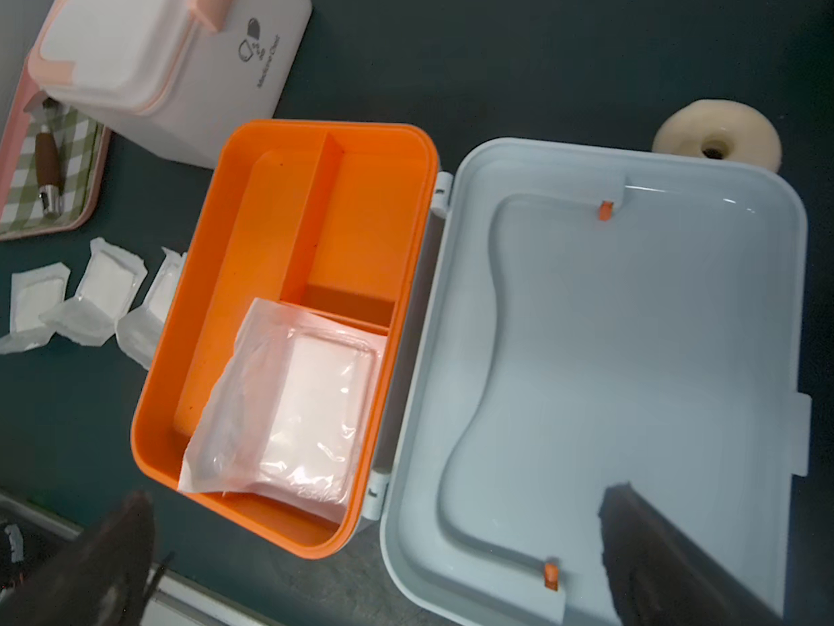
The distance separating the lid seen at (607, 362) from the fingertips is one hundred eighty-three millimetres.
